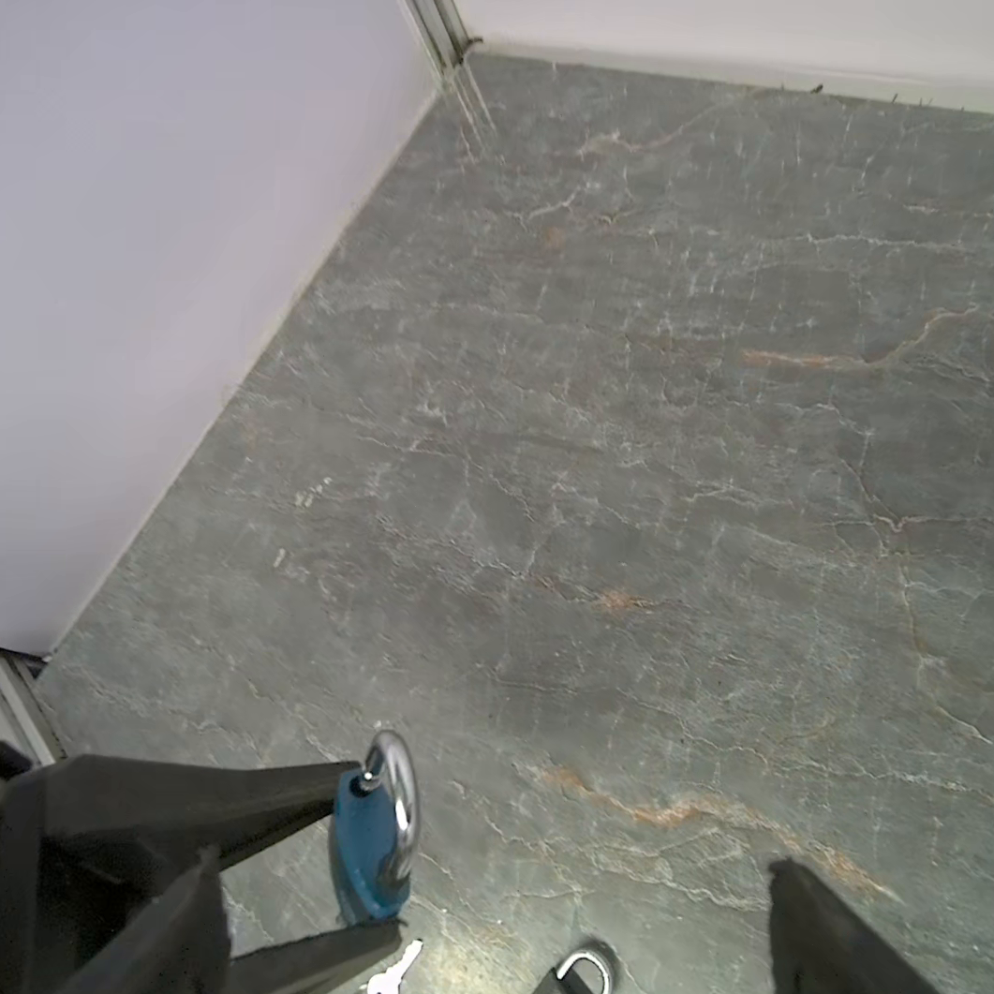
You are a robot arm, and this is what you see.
the blue padlock grasp width - 2.4 centimeters.
the thin key depth value - 35.6 centimeters.
